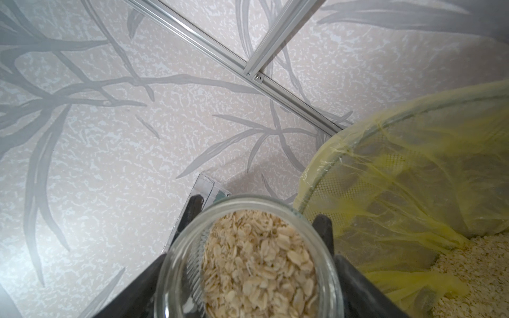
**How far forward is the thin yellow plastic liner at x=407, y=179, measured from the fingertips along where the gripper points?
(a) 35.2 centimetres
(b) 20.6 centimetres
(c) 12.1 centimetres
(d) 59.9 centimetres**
c

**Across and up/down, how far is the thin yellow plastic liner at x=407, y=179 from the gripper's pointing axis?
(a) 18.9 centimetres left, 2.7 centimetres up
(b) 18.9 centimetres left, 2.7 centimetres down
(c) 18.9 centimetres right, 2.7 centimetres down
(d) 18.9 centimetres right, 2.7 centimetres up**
c

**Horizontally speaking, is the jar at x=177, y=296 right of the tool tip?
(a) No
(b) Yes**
a

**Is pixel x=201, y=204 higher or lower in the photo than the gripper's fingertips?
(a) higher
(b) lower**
a

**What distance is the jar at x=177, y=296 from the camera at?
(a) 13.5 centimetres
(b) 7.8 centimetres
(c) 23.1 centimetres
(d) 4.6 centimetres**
b

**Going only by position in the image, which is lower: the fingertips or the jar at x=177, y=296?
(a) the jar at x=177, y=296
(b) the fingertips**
a

